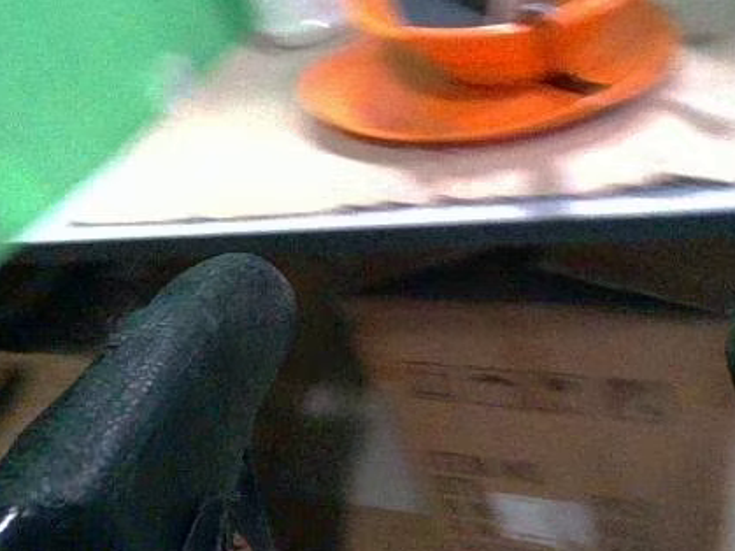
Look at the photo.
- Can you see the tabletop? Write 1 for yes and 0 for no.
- 1
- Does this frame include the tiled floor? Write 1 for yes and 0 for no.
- 0
